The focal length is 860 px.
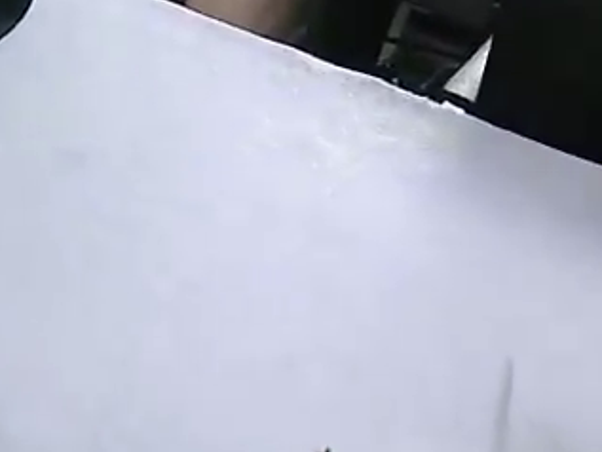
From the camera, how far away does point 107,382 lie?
0.308 m

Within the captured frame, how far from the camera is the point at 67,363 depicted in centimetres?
31.1

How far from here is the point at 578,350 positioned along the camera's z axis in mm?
360

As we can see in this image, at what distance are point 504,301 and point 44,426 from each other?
199 mm

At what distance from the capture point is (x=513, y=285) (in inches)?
15.26

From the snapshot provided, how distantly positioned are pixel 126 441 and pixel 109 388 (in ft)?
0.079

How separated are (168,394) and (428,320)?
0.379ft

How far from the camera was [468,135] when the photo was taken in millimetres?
486

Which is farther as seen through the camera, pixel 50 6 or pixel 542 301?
pixel 50 6

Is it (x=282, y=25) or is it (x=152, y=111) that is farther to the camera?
(x=282, y=25)

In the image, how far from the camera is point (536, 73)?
63.8cm

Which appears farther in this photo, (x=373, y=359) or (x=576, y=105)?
(x=576, y=105)

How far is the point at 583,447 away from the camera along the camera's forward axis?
0.318 metres

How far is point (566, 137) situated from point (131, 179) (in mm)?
374

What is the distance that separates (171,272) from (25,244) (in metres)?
0.057

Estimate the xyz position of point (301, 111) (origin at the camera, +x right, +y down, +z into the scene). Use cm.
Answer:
(0.0, -6.2, 47.3)

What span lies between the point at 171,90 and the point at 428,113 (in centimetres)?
14.3

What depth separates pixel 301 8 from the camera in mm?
1520

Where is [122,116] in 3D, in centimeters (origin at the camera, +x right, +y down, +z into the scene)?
(-8.6, -5.2, 43.7)

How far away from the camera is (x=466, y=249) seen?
403 mm

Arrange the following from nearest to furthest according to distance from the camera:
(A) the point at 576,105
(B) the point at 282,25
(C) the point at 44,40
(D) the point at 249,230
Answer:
(D) the point at 249,230 → (C) the point at 44,40 → (A) the point at 576,105 → (B) the point at 282,25

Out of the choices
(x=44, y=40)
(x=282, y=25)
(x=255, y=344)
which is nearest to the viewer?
(x=255, y=344)

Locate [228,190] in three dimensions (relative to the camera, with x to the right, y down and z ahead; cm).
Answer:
(-3.3, -1.6, 40.6)
